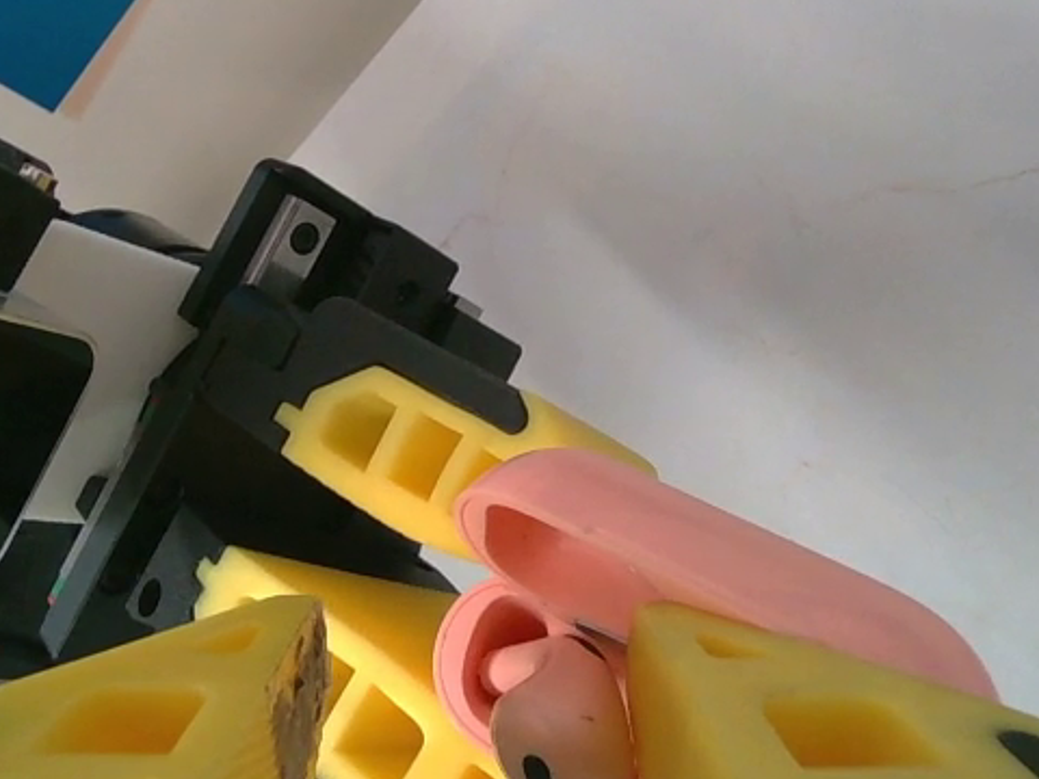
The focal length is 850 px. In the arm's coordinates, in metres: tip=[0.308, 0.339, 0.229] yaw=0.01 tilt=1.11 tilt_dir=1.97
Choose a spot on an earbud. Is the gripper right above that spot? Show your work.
Earbud: pixel (563, 758)
Spot straight below the gripper: (533, 649)
Error right in the picture: about 0.009 m
Error up in the picture: about -0.013 m
Picture right, in the arm's axes = (cos(yaw), sin(yaw)) = (cos(0.01), sin(0.01)) = (1.000, 0.010)
Picture up, in the arm's axes = (-sin(yaw), cos(yaw)) = (-0.010, 1.000)
Move = error right * picture right + error up * picture up = 0.009 * (1.000, 0.010) + (-0.013) * (-0.010, 1.000) = (0.009, -0.013) m
Target = tip + move = (0.308, 0.339) + (0.009, -0.013) = (0.317, 0.326) m
Length of the move = sqrt(0.009^2 + (-0.013)^2) = 0.016 m
Lined up (within 0.02 m)? 0.016 < 0.02, so yes
